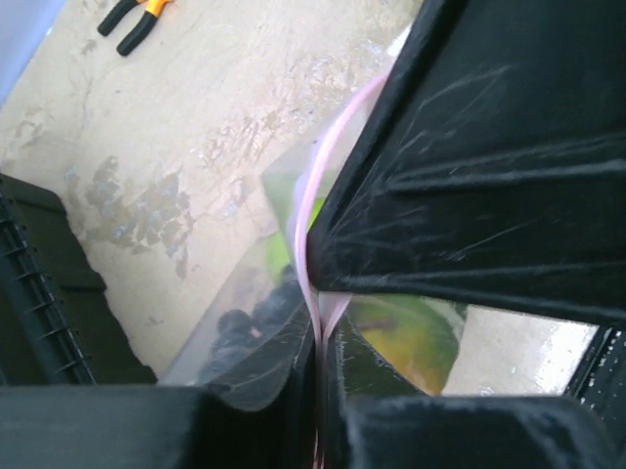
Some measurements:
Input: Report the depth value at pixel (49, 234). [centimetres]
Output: Approximately 44.3 centimetres
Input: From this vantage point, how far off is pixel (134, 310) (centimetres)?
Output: Approximately 46.0 centimetres
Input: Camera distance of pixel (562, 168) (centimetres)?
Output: Approximately 6.2 centimetres
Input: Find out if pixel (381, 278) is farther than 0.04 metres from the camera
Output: Yes
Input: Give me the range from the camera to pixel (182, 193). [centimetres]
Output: Approximately 46.7 centimetres
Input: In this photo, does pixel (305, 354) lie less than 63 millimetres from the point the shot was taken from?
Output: No
